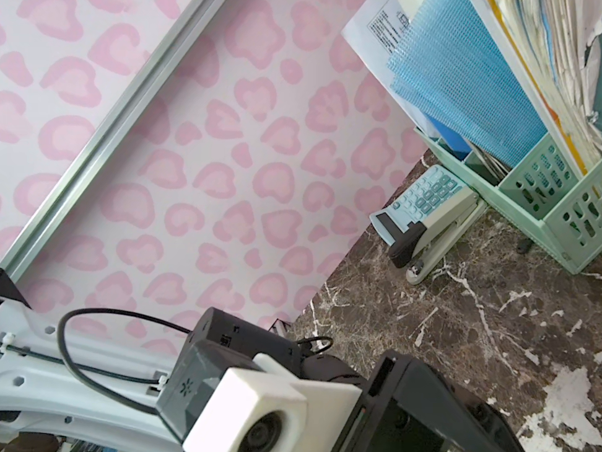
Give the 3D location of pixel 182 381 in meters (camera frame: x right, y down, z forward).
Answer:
(-0.043, 0.056, 0.169)

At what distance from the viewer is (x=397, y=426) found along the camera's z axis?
0.605ft

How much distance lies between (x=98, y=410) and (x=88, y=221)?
1.436ft

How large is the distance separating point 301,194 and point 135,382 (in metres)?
0.48

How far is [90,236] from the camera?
2.419ft

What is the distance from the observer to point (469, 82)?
41.4 centimetres

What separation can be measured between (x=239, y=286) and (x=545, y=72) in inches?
24.91

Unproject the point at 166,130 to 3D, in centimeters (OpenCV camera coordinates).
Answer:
(-19.0, -13.1, 70.8)

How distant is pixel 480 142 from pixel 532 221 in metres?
0.11

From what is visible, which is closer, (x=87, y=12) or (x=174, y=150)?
(x=87, y=12)

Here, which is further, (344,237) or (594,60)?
(344,237)

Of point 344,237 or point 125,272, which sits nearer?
point 125,272

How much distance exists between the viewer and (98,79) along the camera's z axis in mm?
668

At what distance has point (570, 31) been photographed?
0.28m

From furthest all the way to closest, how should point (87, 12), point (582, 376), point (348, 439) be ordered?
point (87, 12), point (582, 376), point (348, 439)

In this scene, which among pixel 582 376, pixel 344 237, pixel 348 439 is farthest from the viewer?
pixel 344 237

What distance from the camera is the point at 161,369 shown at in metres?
0.36

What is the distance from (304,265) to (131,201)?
0.30 m

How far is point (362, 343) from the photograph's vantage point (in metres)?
0.61

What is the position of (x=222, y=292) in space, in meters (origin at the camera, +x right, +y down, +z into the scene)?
(-0.133, 0.117, 0.812)

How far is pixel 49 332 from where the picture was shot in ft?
1.15

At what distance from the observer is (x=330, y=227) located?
2.666 ft

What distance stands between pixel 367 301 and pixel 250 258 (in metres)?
0.25
